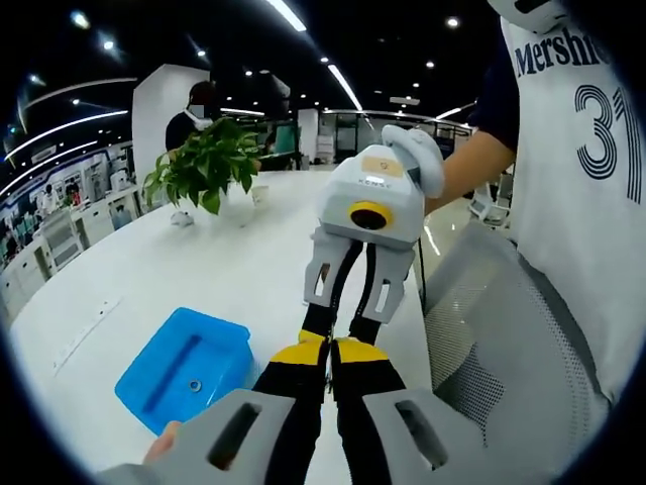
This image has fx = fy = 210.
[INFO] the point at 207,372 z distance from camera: 20 cm
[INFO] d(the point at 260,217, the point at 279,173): 110 cm
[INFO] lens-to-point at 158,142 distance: 220 cm
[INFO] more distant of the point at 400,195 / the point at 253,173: the point at 253,173
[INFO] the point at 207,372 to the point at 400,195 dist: 28 cm
